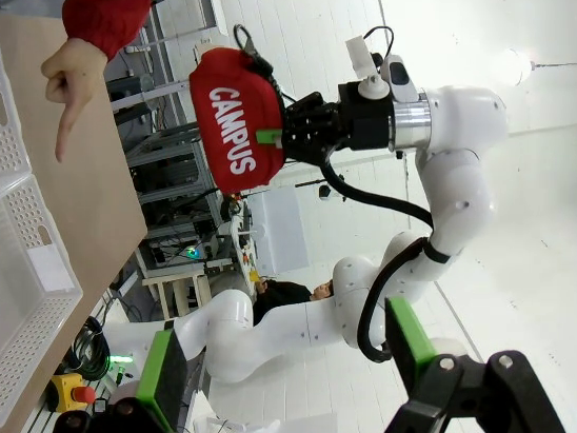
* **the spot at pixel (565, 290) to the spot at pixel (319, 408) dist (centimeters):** 261.6
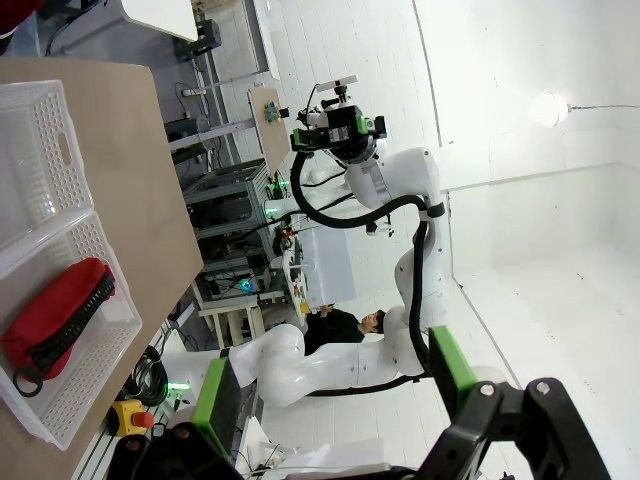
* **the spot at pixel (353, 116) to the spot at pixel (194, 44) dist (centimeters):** 336.3
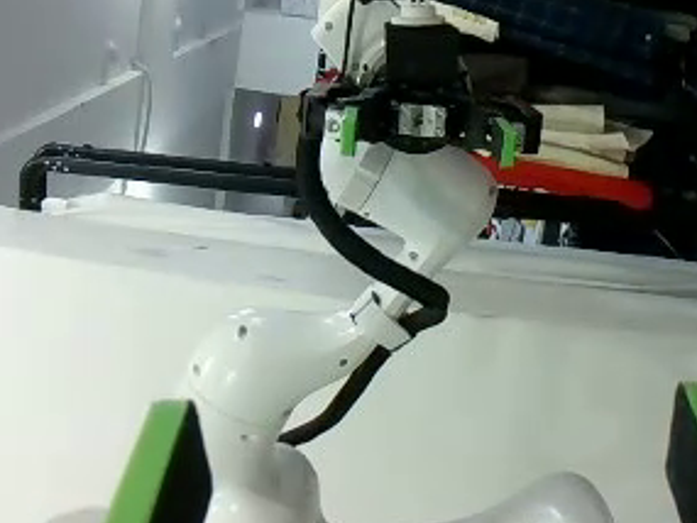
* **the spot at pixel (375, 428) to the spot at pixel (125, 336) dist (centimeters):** 53.6
